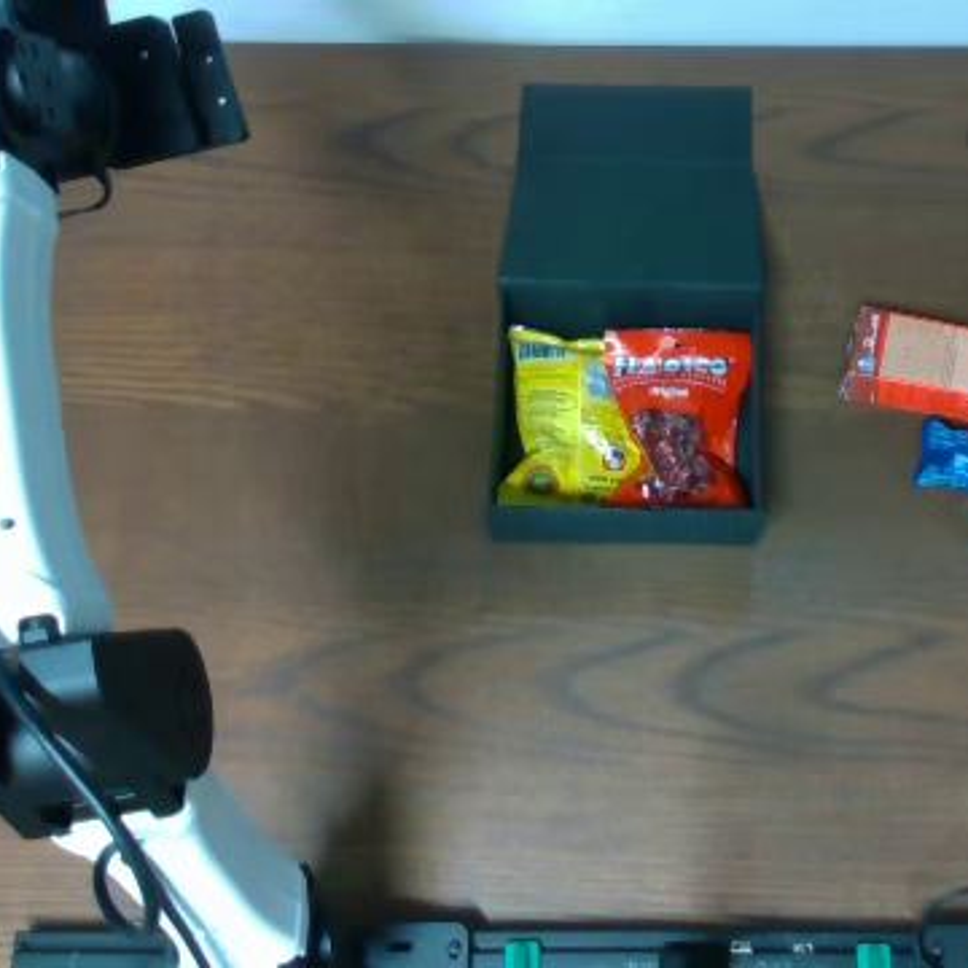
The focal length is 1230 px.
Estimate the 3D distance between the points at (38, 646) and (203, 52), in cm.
35.3
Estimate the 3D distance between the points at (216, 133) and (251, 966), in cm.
43.9
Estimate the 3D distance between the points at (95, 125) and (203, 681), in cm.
26.4
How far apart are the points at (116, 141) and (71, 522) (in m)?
0.24
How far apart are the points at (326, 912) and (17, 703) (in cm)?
28.7
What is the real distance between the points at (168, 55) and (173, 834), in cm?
37.6
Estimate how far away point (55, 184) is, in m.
0.49
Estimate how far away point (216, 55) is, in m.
0.63
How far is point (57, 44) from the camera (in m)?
0.57
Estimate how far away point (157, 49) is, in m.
0.61
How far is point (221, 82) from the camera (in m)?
0.63
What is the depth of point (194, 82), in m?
0.63
